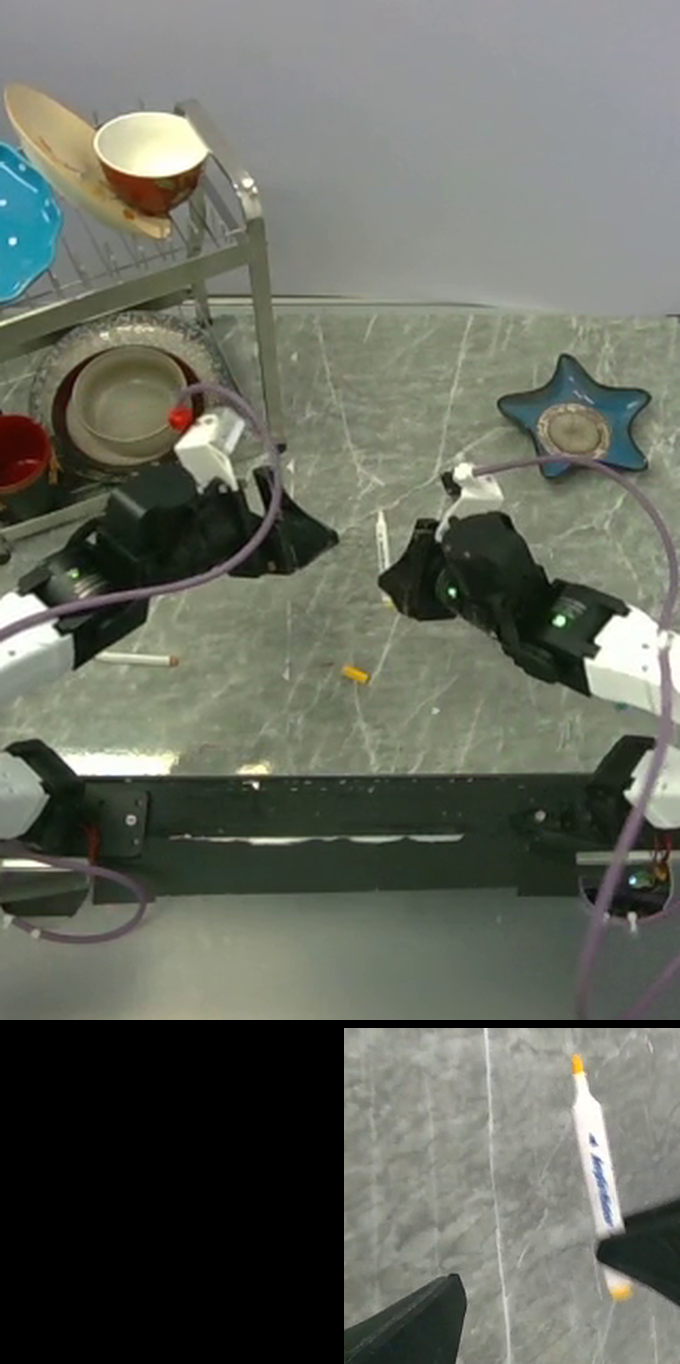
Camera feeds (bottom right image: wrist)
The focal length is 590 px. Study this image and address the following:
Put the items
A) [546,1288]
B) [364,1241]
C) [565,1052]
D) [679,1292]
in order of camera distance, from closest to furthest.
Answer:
[679,1292] < [364,1241] < [546,1288] < [565,1052]

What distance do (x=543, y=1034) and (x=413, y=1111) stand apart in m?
0.120

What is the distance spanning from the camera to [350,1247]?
0.327 meters

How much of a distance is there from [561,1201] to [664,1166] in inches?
4.39

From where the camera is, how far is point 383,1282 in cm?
33.3

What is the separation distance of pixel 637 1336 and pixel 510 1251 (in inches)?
4.78

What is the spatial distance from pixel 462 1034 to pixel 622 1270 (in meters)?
0.208

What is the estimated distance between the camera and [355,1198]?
0.333 meters

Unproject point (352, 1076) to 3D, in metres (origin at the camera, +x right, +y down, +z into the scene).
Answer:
(-0.086, -0.066, 0.346)

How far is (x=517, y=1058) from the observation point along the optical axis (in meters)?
0.407

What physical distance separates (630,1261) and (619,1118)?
0.222m

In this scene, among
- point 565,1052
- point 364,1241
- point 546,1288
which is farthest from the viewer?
point 565,1052

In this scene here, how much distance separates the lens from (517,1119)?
15.69 inches

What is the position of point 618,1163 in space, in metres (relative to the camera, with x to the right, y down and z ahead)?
(0.080, -0.025, 0.438)

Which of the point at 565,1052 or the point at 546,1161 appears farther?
the point at 565,1052

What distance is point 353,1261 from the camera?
0.327 metres

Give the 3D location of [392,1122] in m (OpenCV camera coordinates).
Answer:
(-0.066, -0.041, 0.353)

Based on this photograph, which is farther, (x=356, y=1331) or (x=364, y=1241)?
(x=364, y=1241)

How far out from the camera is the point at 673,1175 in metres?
0.469

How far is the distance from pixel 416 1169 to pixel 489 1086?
78 millimetres

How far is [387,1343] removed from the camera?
106 mm

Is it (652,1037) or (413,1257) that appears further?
(652,1037)

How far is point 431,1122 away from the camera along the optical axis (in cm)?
36.5
